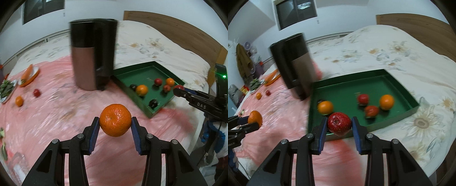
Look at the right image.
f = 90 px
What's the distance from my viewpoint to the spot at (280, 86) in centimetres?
40.7 cm
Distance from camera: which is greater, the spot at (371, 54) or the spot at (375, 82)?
the spot at (371, 54)
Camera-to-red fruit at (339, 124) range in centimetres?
10.2 cm
